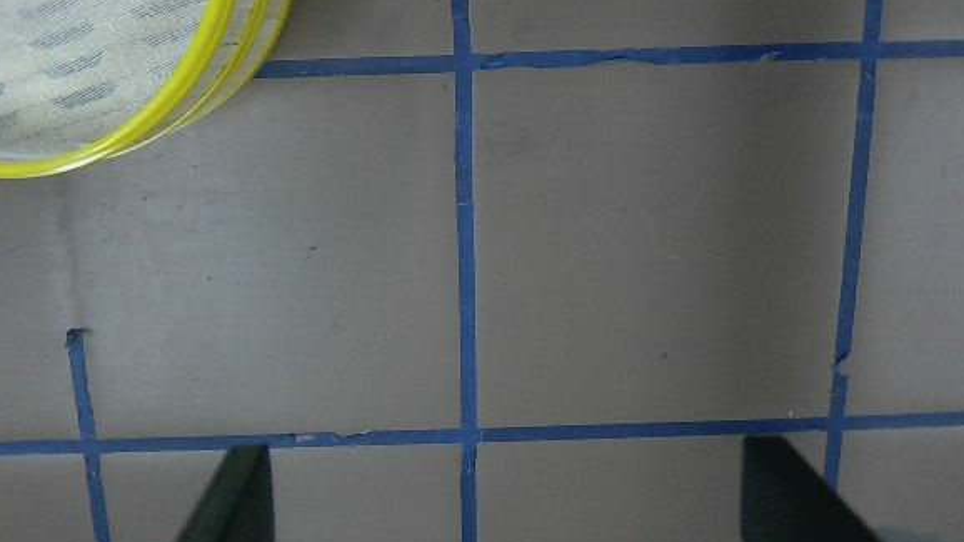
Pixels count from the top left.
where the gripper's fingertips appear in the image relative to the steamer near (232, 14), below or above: below
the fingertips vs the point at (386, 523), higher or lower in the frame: higher
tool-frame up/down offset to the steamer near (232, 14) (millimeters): up: 109
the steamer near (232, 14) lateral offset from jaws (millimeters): left: 105
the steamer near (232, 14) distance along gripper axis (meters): 0.194
